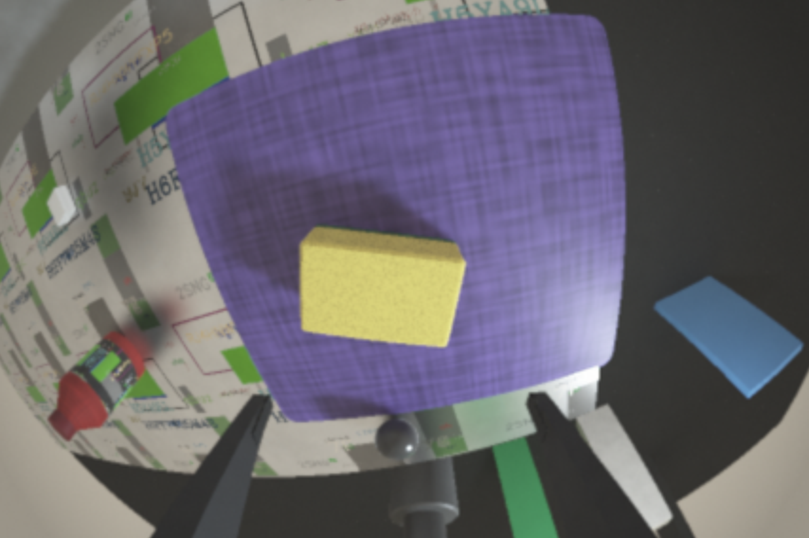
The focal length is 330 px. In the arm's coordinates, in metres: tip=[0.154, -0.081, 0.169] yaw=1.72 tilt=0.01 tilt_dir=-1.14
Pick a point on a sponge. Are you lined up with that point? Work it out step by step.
Sponge: pixel (379, 285)
Spot straight below the gripper: (399, 298)
Error right in the picture ≈ -0.011 m
Error up in the picture ≈ 0.009 m
Picture right, in the arm's axes = (cos(yaw), sin(yaw)) = (cos(1.72), sin(1.72)) = (-0.149, 0.989)
Picture up, in the arm's axes = (-sin(yaw), cos(yaw)) = (-0.989, -0.149)
Move = error right × picture right + error up × picture up = -0.011 × (-0.149, 0.989) + 0.009 × (-0.989, -0.149) = (-0.007, -0.012) m
Goal = tip + move = (0.154, -0.081) + (-0.007, -0.012) = (0.147, -0.093) m
Length of the move = √((-0.007)² + (-0.012)²) = 0.014 m
Lined up (within 0.02 m)? 0.014 < 0.02, so yes
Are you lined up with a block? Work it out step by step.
Block: pixel (61, 205)
Spot straight below the gripper: (399, 298)
Error right in the picture ≈ -0.317 m
Error up in the picture ≈ 0.071 m
Picture right, in the arm's axes = (cos(yaw), sin(yaw)) = (cos(1.72), sin(1.72)) = (-0.149, 0.989)
Picture up, in the arm's axes = (-sin(yaw), cos(yaw)) = (-0.989, -0.149)
Move = error right × picture right + error up × picture up = -0.317 × (-0.149, 0.989) + 0.071 × (-0.989, -0.149) = (-0.023, -0.324) m
Goal = tip + move = (0.154, -0.081) + (-0.023, -0.324) = (0.131, -0.405) m
Length of the move = √((-0.023)² + (-0.324)²) = 0.325 m
Lined up (within 0.02 m)? 0.325 ≥ 0.02, so no
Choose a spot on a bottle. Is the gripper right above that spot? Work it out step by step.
Bottle: pixel (95, 385)
Spot straight below the gripper: (399, 298)
Error right in the picture ≈ -0.283 m
Error up in the picture ≈ -0.088 m
Picture right, in the arm's axes = (cos(yaw), sin(yaw)) = (cos(1.72), sin(1.72)) = (-0.149, 0.989)
Picture up, in the arm's axes = (-sin(yaw), cos(yaw)) = (-0.989, -0.149)
Move = error right × picture right + error up × picture up = -0.283 × (-0.149, 0.989) + (-0.088) × (-0.989, -0.149) = (0.129, -0.267) m
Goal = tip + move = (0.154, -0.081) + (0.129, -0.267) = (0.283, -0.348) m
Length of the move = √(0.129² + (-0.267)²) = 0.297 m
Lined up (within 0.02 m)? 0.297 ≥ 0.02, so no
